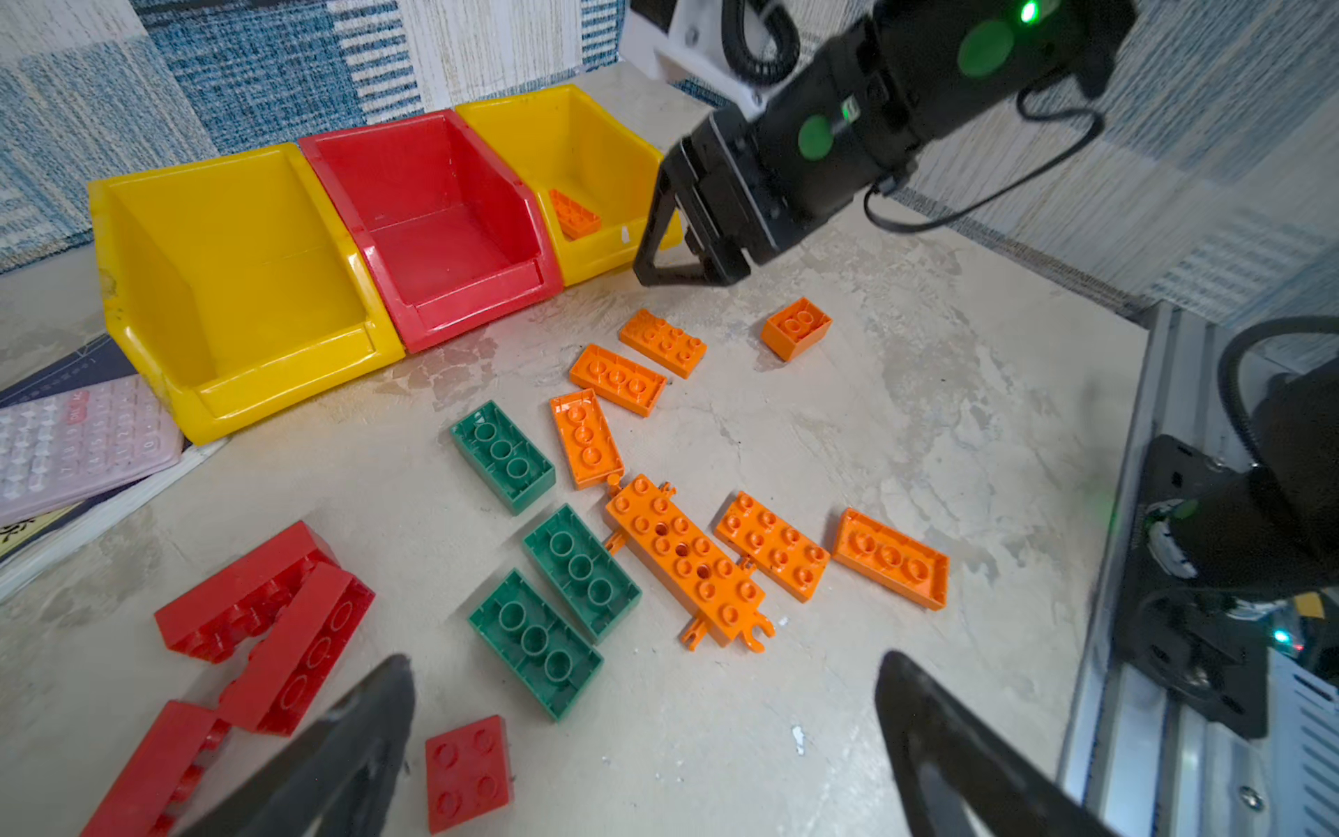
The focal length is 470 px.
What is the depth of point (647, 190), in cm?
41.1
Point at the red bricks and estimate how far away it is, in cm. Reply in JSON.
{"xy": [463, 771], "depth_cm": 20.0}
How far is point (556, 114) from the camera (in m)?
0.447
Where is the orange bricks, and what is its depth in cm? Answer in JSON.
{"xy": [617, 377], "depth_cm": 34.5}
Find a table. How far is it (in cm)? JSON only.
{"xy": [867, 406], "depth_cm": 36.3}
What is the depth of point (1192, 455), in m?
0.357
